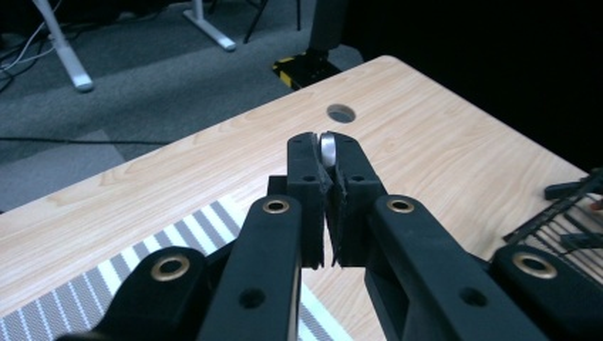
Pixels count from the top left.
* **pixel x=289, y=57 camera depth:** 1.824 metres.
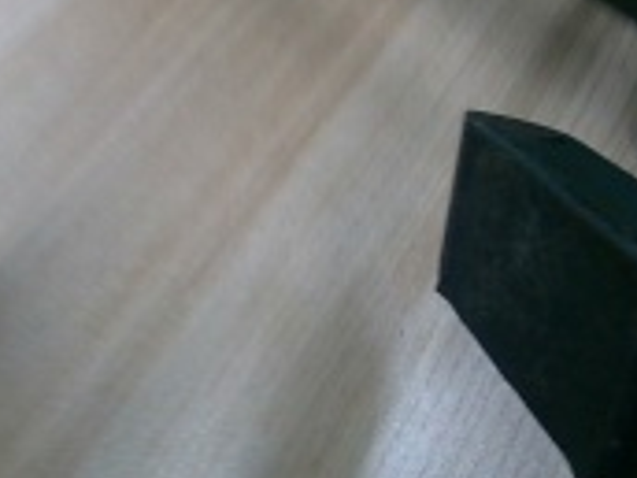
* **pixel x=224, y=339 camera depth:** 0.115 metres.
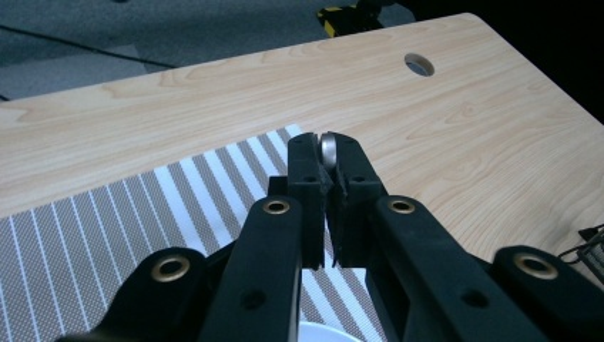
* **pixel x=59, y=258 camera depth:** 0.218 metres.
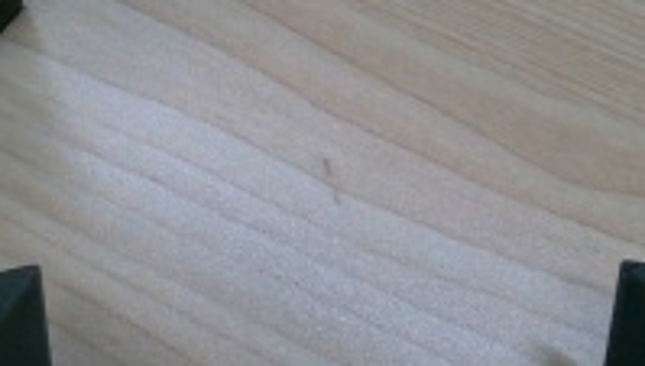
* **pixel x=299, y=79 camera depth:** 0.137 metres.
